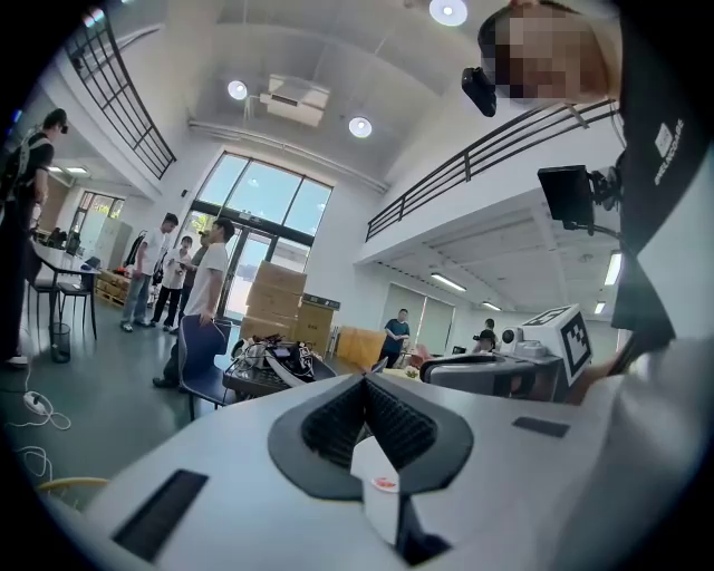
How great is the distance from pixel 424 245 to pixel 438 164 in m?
1.566

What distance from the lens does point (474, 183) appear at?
5.191 ft

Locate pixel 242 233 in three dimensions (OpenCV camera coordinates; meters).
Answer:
(-3.007, -1.393, 3.692)

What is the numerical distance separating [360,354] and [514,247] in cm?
372.8

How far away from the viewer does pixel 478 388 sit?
12.3 cm

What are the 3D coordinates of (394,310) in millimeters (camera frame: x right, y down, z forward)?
(1008, 674, 4945)

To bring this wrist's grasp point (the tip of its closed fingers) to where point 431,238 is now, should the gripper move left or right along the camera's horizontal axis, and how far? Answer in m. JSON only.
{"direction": "right", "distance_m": 1.017}

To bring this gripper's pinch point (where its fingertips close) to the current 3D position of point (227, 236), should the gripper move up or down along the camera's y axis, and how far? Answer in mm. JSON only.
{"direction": "up", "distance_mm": 489}

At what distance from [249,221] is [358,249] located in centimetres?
298.1

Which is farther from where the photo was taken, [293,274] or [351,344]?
[351,344]

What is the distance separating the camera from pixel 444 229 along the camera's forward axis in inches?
77.57

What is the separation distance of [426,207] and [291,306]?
2.634 m

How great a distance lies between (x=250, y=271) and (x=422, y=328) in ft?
17.576

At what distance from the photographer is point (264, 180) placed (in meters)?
3.845

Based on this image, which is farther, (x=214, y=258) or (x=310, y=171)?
(x=310, y=171)

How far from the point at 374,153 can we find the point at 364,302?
4215mm

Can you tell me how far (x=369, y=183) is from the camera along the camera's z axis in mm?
4415

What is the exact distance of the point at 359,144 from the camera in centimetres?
378.5

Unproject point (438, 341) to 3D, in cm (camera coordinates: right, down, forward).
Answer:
(280.9, 193.1, 558.8)

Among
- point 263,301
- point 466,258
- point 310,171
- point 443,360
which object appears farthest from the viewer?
point 310,171

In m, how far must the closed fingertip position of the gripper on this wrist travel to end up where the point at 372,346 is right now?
3.907

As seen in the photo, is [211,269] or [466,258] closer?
[211,269]

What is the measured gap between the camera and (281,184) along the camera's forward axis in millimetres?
4012

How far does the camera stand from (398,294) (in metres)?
5.045

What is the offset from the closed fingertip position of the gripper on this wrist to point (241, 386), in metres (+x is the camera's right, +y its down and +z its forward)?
(-0.588, 0.427, 0.544)

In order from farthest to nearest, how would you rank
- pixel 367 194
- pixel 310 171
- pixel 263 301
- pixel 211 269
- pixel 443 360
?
pixel 367 194 > pixel 310 171 > pixel 263 301 > pixel 211 269 > pixel 443 360

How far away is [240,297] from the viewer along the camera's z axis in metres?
3.690
